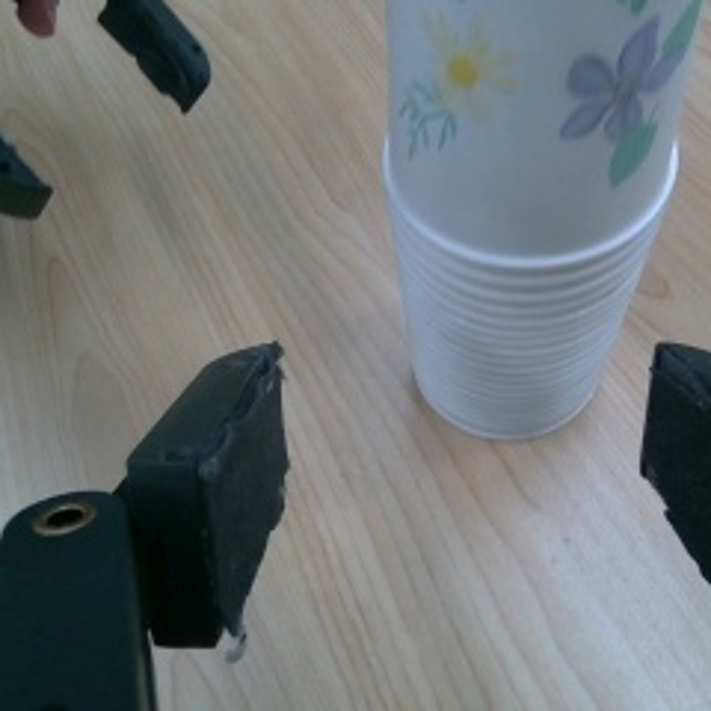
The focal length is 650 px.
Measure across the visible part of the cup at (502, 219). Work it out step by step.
Physical size ≈ 6.3 cm
Edges: (392, 219), (659, 219)
Apparent size = 659 - 392 = 267 px
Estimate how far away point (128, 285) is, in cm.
28.4
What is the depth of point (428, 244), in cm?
15.3
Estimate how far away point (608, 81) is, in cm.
11.2
